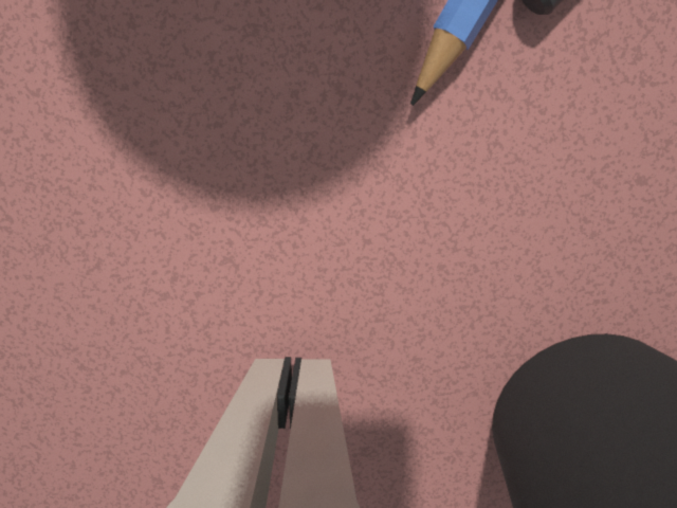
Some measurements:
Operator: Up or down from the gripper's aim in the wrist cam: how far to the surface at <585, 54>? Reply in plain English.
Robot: The surface at <585, 54> is 7.1 cm up.
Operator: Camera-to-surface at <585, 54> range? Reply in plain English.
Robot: Maybe 9.5 cm.
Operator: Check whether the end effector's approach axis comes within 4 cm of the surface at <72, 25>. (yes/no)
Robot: no
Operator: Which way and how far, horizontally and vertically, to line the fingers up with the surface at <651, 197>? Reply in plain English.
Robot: Just 8.2 cm right and 4.1 cm up.
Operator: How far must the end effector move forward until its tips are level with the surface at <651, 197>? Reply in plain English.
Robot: Roughly 0.8 cm.
